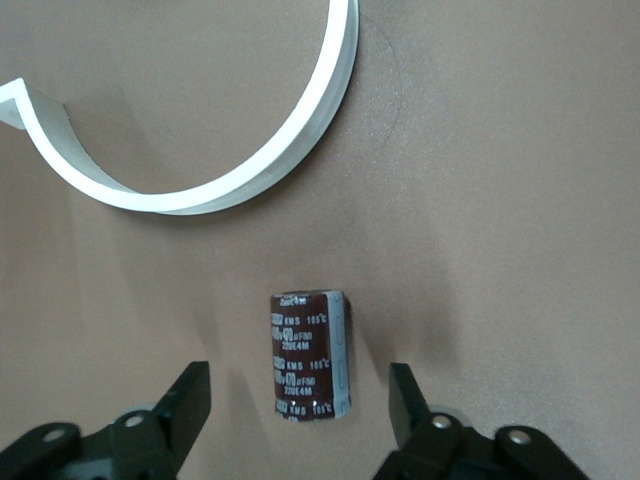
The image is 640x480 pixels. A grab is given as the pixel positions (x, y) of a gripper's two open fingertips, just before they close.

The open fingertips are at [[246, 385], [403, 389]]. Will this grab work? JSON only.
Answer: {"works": true}

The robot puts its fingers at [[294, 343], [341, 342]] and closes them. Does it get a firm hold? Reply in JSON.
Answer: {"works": false, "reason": "too_narrow"}

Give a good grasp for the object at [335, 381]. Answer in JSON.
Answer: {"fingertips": [[260, 345], [378, 339]]}

